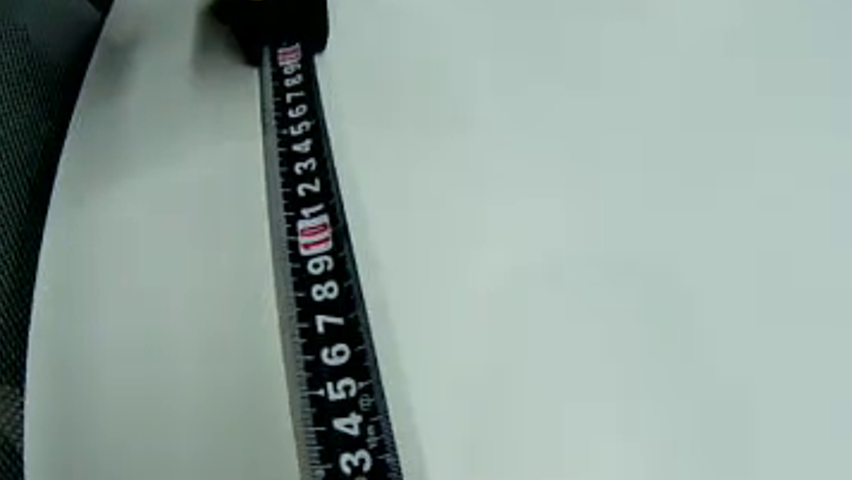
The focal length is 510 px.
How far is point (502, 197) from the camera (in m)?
0.17
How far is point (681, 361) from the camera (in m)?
0.14
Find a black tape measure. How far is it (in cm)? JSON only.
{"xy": [349, 454], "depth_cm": 12.2}
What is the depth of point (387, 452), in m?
0.12
